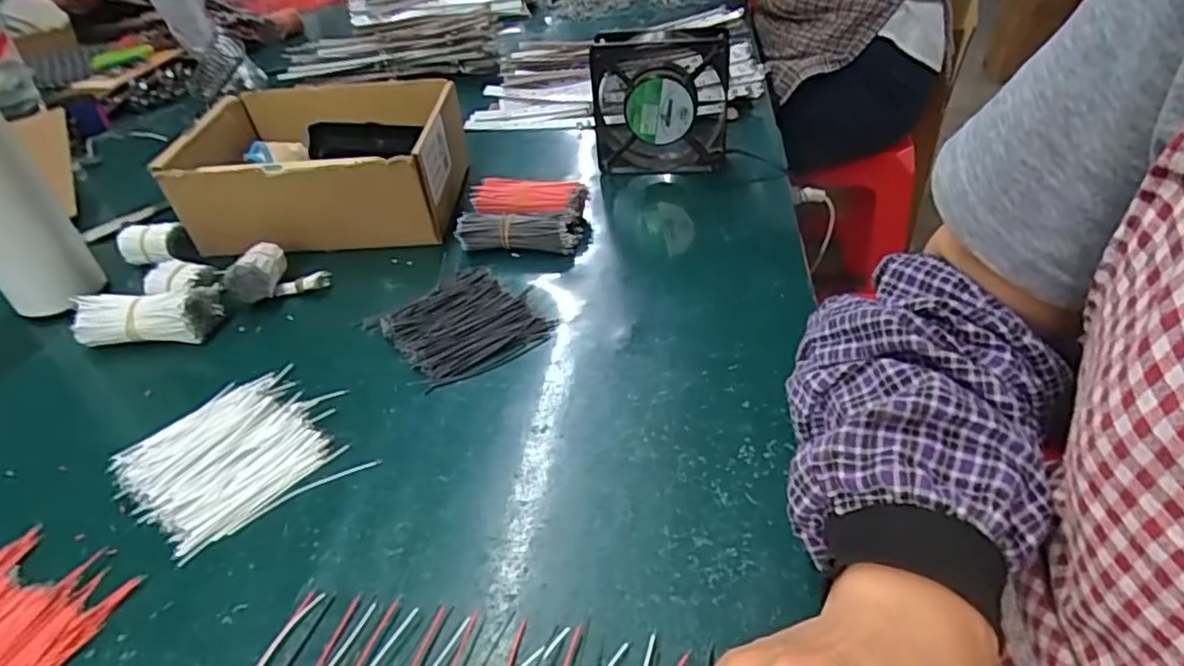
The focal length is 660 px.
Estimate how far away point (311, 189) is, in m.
0.58
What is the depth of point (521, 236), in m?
0.54
